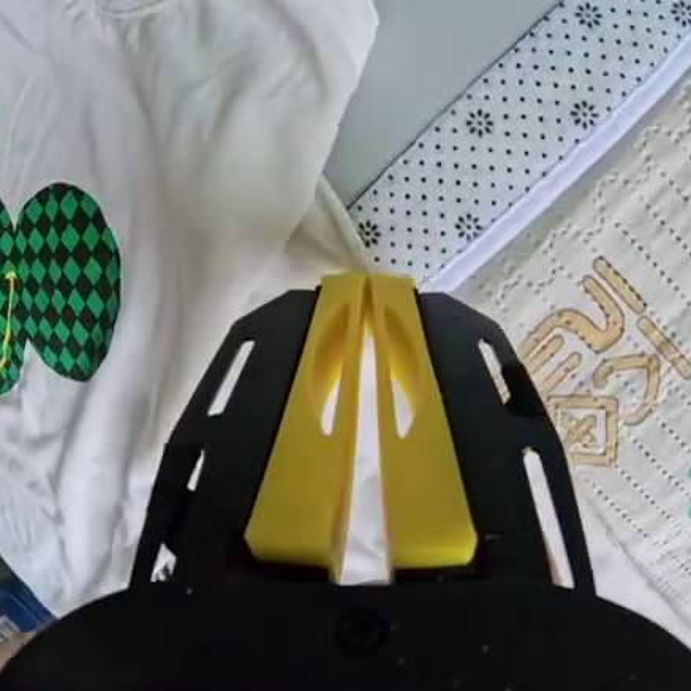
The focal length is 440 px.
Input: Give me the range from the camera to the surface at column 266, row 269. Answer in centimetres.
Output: roughly 23.6 centimetres
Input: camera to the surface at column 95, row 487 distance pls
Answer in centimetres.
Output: roughly 35.2 centimetres
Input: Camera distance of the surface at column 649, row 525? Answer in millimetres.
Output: roughly 220 millimetres
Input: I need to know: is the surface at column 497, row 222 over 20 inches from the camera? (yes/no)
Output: no
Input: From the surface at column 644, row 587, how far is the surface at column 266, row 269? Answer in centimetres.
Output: roughly 31.2 centimetres
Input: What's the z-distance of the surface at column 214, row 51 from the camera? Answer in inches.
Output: roughly 8.3 inches
